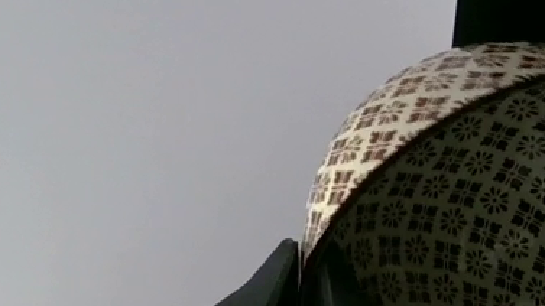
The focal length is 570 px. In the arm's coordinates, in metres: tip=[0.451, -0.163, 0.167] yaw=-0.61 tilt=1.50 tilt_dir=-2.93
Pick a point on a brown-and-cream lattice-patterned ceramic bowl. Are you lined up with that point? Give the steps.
Brown-and-cream lattice-patterned ceramic bowl: at (476, 185)
Spot straight below the gripper: right of the image
Error right in the image ≈ -0.008 m
Error up in the image ≈ -0.042 m
Image right, in the arm's axes = (cos(yaw), sin(yaw)) = (cos(-0.61), sin(-0.61)) = (0.820, -0.573)
Image up, in the arm's axes = (-sin(yaw), cos(yaw)) = (0.573, 0.820)
Move = error right × image right + error up × image up = -0.008 × (0.820, -0.573) + (-0.042) × (0.573, 0.820) = (-0.031, -0.030) m
New position = tip + move = (0.451, -0.163) + (-0.031, -0.030) = (0.420, -0.193) m
Length of the move = √((-0.031)² + (-0.030)²) = 0.043 m
Lined up (within 0.02 m)? 0.043 ≥ 0.02, so no
